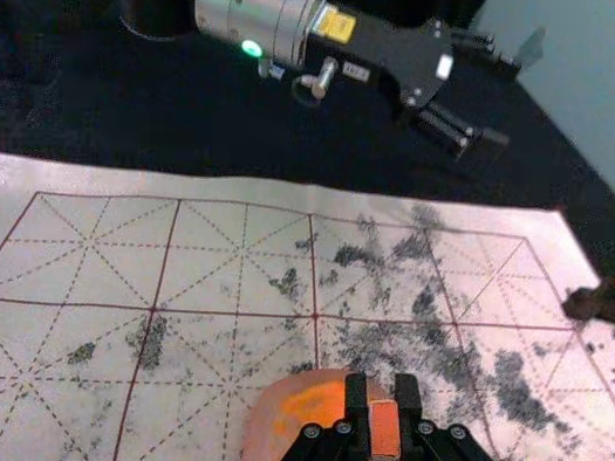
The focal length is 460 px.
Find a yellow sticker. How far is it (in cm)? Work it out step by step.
Position in the image: (336, 26)
Edges: (322, 19), (352, 32)
Apparent size = √((352 - 322)² + (32 - 19)²) = 33 px
Actual size ≈ 2.2 cm
Distance from the camera = focal length × actual size / apparent size = 460 × 2.2 / 33 = 30.7 cm
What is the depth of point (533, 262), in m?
0.394
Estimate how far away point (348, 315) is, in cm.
30.6
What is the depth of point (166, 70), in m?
0.492
